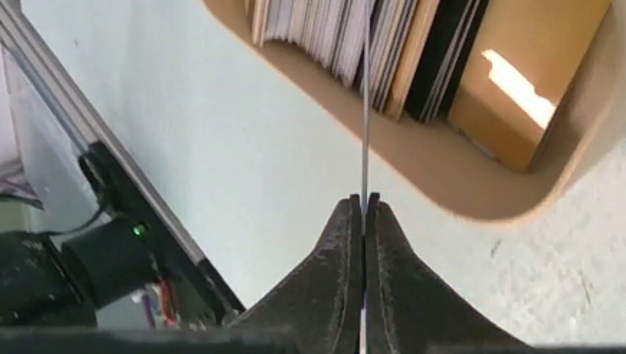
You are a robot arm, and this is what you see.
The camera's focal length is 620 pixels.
1. Please tell me the depth of the point at (481, 285) as seen from the camera. (in meters) Roughly is fine.
About 0.26 m
2. what is distance between the point at (3, 320) and the point at (474, 105)
(in meters) Roughly is fine.
About 0.38 m
3. Does the point at (541, 135) or the point at (218, 298) sit farther from the camera?
The point at (218, 298)
4. I need to know: is the point at (3, 320) nearer the camera than the point at (397, 43) is?
No
5. What distance is the point at (462, 13) from the camera at? (in meters) Roughly is fine.
About 0.19 m
6. How far into the scene is the point at (474, 105), counting from the camera? (in meters) Roughly is fine.
About 0.21 m
7. How far would I have to move to get from the point at (481, 285) to the point at (462, 13) in a straight line? (in meters) Roughly is fine.
About 0.12 m
